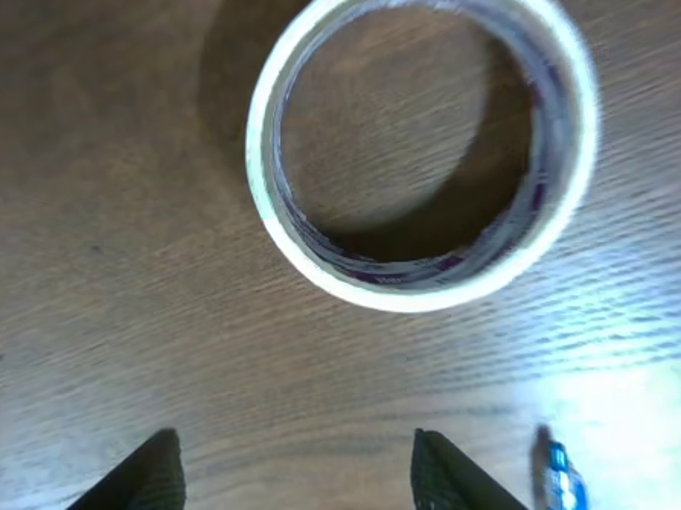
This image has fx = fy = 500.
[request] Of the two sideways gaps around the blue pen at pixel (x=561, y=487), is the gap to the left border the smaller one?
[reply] no
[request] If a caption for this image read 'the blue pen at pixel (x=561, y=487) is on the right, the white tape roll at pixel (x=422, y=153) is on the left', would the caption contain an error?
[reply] no
